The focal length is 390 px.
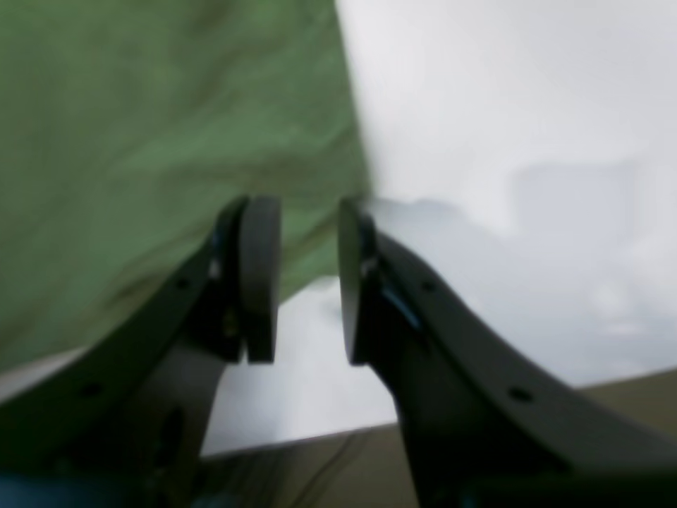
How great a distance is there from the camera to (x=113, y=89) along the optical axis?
0.205 m

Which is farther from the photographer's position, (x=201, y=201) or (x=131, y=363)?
(x=201, y=201)

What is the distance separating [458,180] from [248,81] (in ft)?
0.376

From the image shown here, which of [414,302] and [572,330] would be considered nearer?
[414,302]

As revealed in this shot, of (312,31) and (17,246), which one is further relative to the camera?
(17,246)

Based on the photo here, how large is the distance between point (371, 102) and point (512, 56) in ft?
0.199

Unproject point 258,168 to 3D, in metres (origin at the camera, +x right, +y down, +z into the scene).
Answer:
(-0.043, -0.046, 0.203)

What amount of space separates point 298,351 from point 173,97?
0.542 feet

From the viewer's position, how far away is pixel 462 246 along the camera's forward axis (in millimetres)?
198

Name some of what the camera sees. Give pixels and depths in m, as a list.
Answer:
- t-shirt [64,140]: 0.223 m
- table [522,140]: 0.177 m

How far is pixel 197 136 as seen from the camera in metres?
0.204

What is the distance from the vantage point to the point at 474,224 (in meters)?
0.193

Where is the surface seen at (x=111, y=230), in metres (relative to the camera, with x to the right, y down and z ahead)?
(-0.148, -0.015, 0.239)

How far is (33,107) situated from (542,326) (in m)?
0.314

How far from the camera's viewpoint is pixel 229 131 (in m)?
0.200

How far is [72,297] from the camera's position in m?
0.268

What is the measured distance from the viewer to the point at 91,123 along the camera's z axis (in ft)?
0.705

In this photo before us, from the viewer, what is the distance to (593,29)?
0.160 meters
